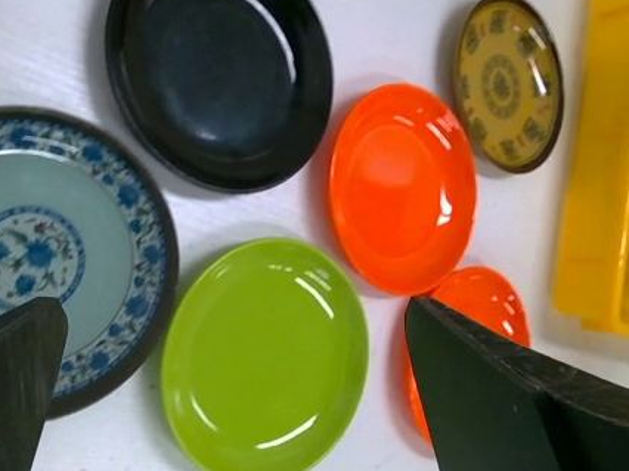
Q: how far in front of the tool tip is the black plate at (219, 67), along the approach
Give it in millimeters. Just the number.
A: 216
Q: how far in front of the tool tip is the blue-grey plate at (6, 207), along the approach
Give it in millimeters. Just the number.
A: 110
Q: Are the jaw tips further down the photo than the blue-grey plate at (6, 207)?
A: yes
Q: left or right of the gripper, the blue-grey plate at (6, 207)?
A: left
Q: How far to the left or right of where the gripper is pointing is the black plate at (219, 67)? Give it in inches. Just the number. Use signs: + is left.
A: 0.6
